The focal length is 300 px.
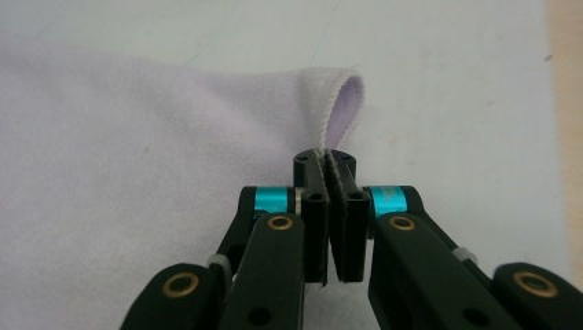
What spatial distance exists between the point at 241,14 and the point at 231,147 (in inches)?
4.90

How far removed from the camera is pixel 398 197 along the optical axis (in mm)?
81

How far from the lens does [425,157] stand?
0.443ft

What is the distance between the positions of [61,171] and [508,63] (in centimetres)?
24.2

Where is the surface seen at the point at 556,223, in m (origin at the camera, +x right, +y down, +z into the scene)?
(0.103, 0.023, 0.115)

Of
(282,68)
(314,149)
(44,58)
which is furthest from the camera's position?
(44,58)

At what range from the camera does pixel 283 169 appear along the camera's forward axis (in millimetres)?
122

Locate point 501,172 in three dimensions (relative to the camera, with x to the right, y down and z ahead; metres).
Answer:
(0.091, 0.003, 0.128)

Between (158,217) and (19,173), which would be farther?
(19,173)

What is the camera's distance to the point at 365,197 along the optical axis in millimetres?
78

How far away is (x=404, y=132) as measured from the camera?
14.3 centimetres

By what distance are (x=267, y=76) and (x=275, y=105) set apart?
2.2 centimetres

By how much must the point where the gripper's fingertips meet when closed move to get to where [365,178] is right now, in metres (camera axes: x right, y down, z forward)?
(0.024, -0.001, 0.020)

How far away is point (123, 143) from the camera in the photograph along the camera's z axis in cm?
15.6

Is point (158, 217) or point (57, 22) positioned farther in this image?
point (57, 22)

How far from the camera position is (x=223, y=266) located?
64mm

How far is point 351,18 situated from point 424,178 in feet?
0.400

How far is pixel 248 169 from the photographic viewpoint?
0.125 metres

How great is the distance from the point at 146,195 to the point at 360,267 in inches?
4.07

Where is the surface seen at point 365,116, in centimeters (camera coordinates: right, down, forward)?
(3.7, -2.4, 14.9)

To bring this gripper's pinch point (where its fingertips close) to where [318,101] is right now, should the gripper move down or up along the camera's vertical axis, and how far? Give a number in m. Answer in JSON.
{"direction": "up", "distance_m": 0.033}

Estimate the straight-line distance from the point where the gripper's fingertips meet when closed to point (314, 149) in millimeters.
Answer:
12

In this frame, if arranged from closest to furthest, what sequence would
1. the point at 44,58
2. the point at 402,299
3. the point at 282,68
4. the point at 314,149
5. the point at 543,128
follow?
the point at 402,299 < the point at 314,149 < the point at 543,128 < the point at 282,68 < the point at 44,58

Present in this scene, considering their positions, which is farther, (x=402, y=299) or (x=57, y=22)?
(x=57, y=22)

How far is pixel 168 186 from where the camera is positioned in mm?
139

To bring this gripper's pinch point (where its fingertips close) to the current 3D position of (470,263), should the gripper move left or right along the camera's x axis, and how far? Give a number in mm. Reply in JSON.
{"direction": "right", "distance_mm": 29}

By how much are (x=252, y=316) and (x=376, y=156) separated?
0.344 ft
